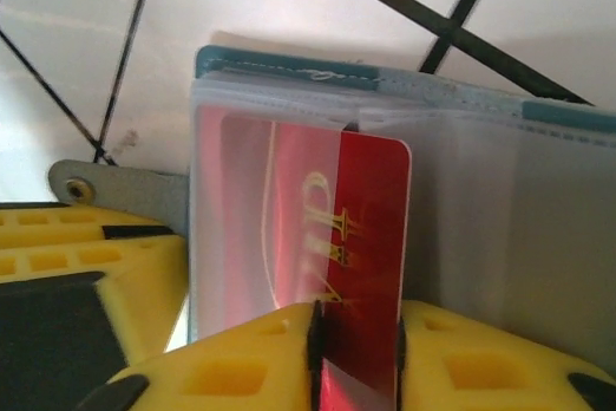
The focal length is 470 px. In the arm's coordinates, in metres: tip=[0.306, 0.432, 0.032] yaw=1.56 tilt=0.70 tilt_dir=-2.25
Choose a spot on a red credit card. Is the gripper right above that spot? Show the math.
Red credit card: at (313, 202)
Spot straight below the gripper: (355, 327)
Gap right in the image ≈ -0.007 m
Gap up in the image ≈ 0.025 m
Image right, in the arm's axes = (cos(yaw), sin(yaw)) = (cos(1.56), sin(1.56)) = (0.011, 1.000)
Image up, in the arm's axes = (-sin(yaw), cos(yaw)) = (-1.000, 0.011)
Move = gap right × image right + gap up × image up = -0.007 × (0.011, 1.000) + 0.025 × (-1.000, 0.011) = (-0.025, -0.007) m
New position = tip + move = (0.306, 0.432) + (-0.025, -0.007) = (0.281, 0.425) m
Length of the move = √((-0.025)² + (-0.007)²) = 0.026 m
Lined up (within 0.02 m)? 0.026 ≥ 0.02, so no
